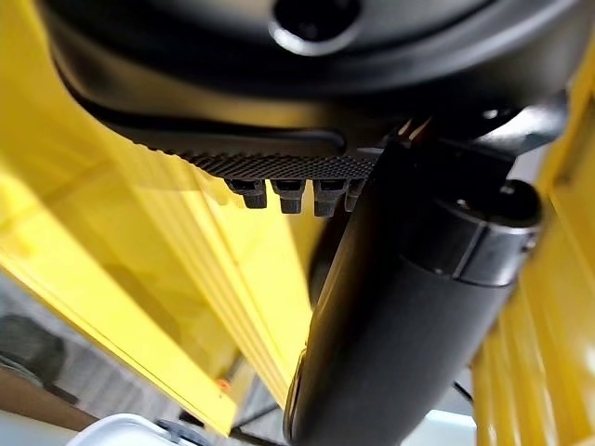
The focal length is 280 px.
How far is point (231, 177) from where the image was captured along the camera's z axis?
10.2 centimetres

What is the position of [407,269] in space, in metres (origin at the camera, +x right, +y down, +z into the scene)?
(0.023, 0.009, 0.068)

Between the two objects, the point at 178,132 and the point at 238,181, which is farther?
the point at 238,181

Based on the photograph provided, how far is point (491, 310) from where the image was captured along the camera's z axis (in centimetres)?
7.0

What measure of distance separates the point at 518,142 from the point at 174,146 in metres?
0.077

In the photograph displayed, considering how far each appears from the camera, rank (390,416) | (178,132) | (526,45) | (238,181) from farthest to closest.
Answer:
1. (238,181)
2. (390,416)
3. (178,132)
4. (526,45)

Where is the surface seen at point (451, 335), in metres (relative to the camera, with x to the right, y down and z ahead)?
(0.037, 0.026, 0.073)

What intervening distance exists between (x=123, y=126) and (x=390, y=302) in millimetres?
77

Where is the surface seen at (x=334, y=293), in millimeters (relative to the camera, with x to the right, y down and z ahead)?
(7, 18, 86)

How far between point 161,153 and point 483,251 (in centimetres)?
17.5

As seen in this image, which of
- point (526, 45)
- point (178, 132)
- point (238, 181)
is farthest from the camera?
point (238, 181)

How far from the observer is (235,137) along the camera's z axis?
0.226 feet

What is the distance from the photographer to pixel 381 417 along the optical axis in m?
0.089

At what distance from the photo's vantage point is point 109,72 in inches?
2.10

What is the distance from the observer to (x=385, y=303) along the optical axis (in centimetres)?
7.4

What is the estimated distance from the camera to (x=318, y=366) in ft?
0.300

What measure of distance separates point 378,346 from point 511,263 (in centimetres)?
4.0

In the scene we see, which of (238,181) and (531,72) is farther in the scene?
(238,181)

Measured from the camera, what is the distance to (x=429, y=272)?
0.217 ft

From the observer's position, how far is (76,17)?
0.045 m

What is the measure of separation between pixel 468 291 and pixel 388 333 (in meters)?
0.024
